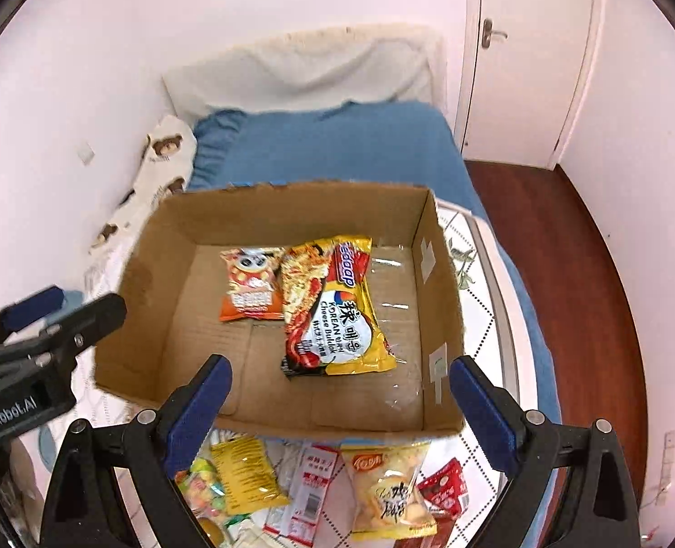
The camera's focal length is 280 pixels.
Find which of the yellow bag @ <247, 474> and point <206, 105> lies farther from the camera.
point <206, 105>

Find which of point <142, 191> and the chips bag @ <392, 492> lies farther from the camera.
point <142, 191>

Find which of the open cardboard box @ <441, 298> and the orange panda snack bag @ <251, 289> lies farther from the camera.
the orange panda snack bag

